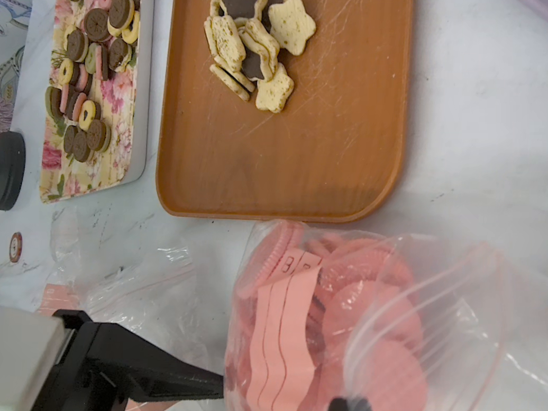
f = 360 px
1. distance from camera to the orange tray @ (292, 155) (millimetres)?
233 mm.
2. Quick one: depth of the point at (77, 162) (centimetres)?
46.4 cm.
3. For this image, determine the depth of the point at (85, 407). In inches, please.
7.7 in.
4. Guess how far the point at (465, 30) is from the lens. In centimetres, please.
16.3 cm.
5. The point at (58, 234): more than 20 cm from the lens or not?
Yes.
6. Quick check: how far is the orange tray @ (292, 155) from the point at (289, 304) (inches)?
4.6 in.
